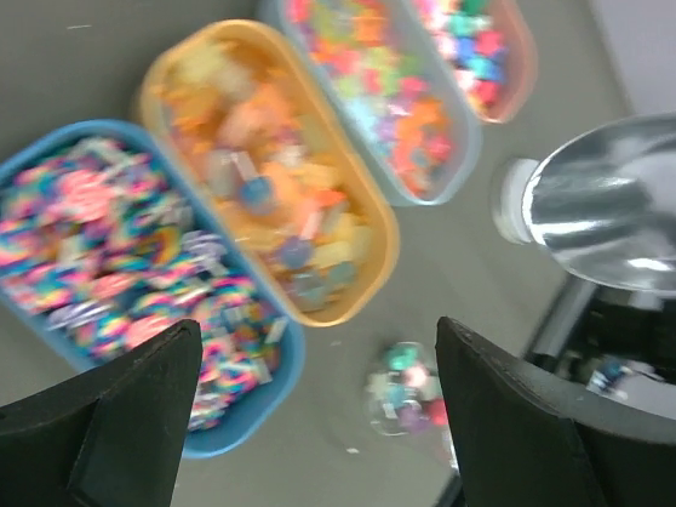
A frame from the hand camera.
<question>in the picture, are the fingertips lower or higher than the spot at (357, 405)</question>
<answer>Higher</answer>
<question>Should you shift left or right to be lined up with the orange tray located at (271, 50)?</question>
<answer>left</answer>
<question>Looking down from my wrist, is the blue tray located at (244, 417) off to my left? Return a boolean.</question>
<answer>True</answer>
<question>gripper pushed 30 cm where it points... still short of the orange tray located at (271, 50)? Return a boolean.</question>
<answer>False</answer>
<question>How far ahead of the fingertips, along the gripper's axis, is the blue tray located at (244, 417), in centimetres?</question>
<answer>3.5</answer>
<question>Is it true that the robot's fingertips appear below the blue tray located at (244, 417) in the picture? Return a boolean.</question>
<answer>False</answer>
